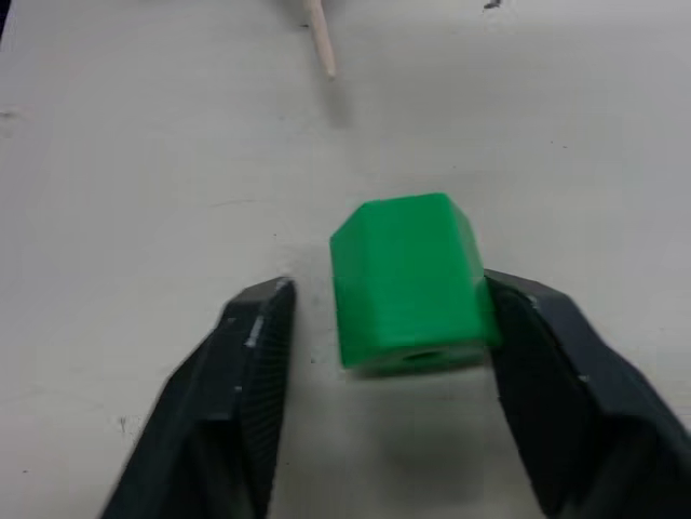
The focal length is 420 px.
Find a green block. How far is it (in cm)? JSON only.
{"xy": [409, 281], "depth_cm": 8.1}
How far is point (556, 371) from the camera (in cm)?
6.5
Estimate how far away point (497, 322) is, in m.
0.086
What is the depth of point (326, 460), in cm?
8.9
